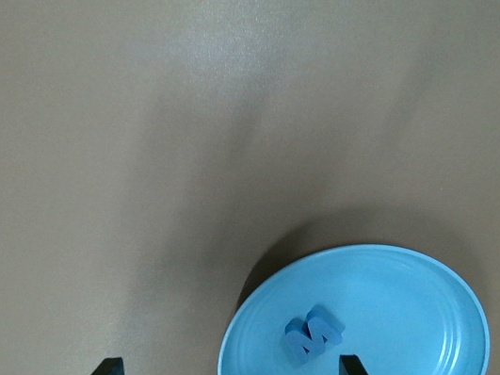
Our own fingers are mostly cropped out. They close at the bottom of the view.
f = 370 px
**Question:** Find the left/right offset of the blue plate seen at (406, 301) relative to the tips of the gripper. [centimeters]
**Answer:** 12.3 right

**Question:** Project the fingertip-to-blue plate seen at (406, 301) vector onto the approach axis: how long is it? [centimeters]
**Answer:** 10.5

